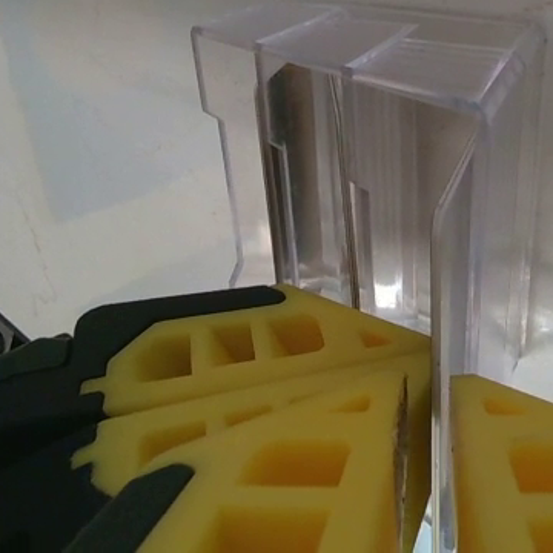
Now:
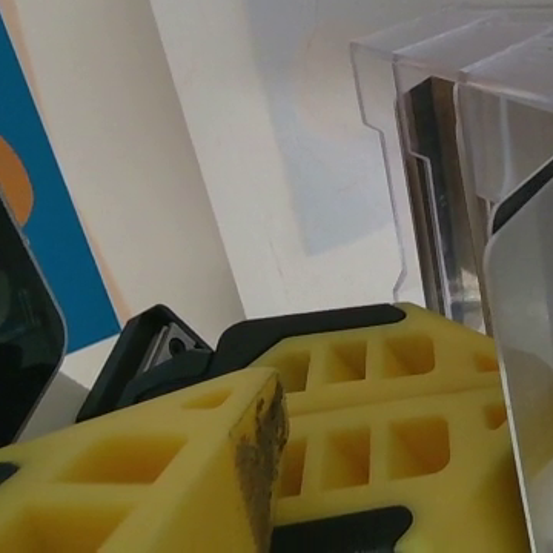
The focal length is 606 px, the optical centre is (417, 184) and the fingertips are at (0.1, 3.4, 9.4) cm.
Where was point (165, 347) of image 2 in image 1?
out of view
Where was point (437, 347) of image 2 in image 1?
[322, 327]
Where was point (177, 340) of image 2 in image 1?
out of view
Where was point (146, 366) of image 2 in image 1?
out of view
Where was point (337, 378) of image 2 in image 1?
[223, 360]
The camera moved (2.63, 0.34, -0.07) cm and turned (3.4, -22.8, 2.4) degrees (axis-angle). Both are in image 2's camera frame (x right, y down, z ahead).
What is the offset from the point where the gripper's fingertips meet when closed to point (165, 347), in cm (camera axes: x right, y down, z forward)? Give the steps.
Match in image 1: out of view, so can't triangulate
Estimated depth ≈ 14.8 cm
Right of the camera = (x - centre x) * depth / focal length = (165 - 417) * 14.8 / 606 = -6.2 cm
Down from the camera = (y - centre y) * depth / focal length = (347 - 184) * 14.8 / 606 = 4.0 cm
Offset = (right, down, depth) - fingertips = (-6.2, 4.0, 14.8) - (0.1, 3.4, 9.4) = (-6.3, 0.6, 5.4) cm
Between the fingers? no
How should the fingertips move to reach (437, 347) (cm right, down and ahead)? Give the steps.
Match in image 1: (322, 327)
Lens distortion: small
With the camera's turn undone = (322, 327) rotated by (-3.4, 22.8, -2.4) degrees = (575, 368)
Shift in x = 575 - 437 = 138 px
Pixels from centre = 575 - 417 = 158 px
Depth = (focal length * move right - pixels from centre * move ahead) / shift = (606 * 2.63 - 158 * (-0.07)) / 138 = (1593.78 - (-11.06)) / 138 = 1604.84 / 138 = 11.6 cm
Right of the camera = (x - centre x) * depth / focal length = (437 - 417) * 11.6 / 606 = 0.4 cm
Down from the camera = (y - centre y) * depth / focal length = (347 - 184) * 11.6 / 606 = 3.1 cm
Offset = (right, down, depth) - fingertips = (0.4, 3.1, 11.6) - (0.1, 3.4, 9.4) = (0.3, -0.3, 2.2) cm
Between the fingers? no
